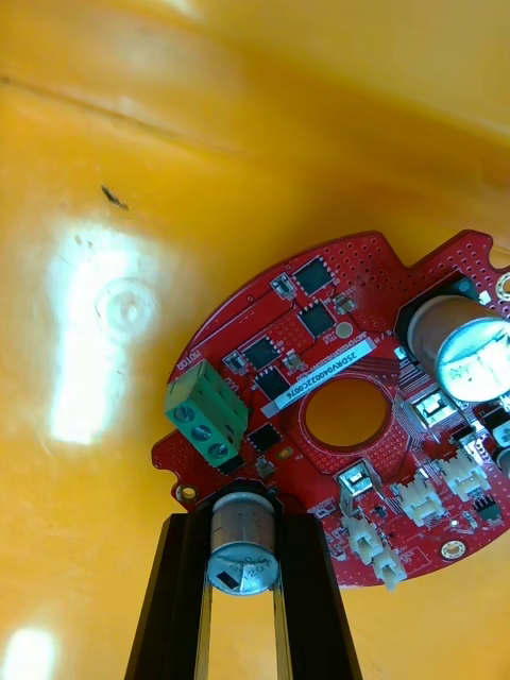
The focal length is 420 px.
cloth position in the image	Not in the image
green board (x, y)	Green board not found
